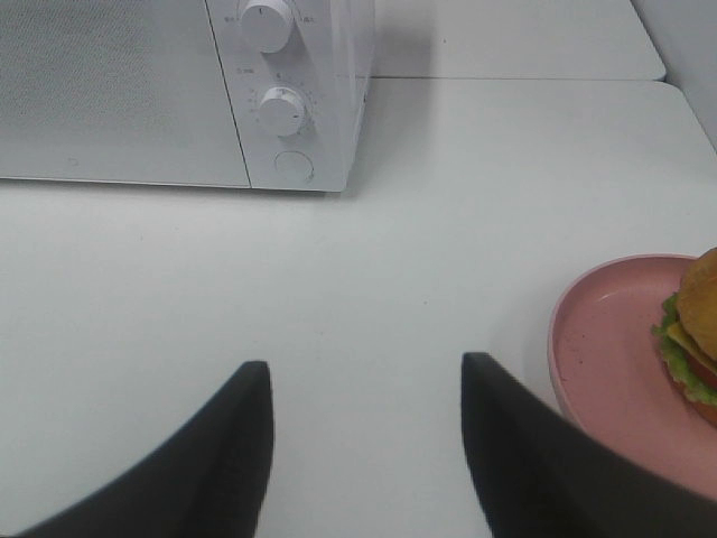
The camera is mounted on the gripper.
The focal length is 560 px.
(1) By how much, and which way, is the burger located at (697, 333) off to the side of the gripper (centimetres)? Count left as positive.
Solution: -21.4
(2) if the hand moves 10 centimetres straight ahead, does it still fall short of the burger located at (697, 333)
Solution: yes
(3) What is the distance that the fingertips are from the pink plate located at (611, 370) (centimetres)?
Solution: 33.6
